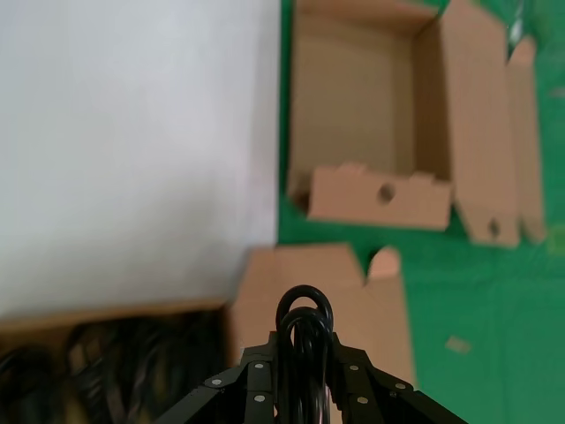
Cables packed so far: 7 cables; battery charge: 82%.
Input: What's the range from the camera to the spot @ <371, 116> in millimeters?
Output: 433 millimetres.
Input: I need to know: is the spot at <403, 304> nearer the camera than the spot at <51, 349> is?
Output: No.
Input: How much farther away does the spot at <524, 301> sit than the spot at <138, 33> in millimeters?
Output: 132 millimetres.
Input: What's the camera's distance to the spot at <464, 210> in millimeters?
Output: 398 millimetres.
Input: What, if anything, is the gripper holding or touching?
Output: A looped black cable
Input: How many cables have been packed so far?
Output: According to the record provided, 7 cables have been packed so far.
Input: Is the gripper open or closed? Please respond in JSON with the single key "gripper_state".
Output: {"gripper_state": "closed"}
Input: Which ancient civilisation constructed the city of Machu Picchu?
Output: Machu Picchu was constructed by the Inca civilisation.
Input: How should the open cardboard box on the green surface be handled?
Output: It should be handled gently, so that its thin cardboard flaps are not bent or torn.
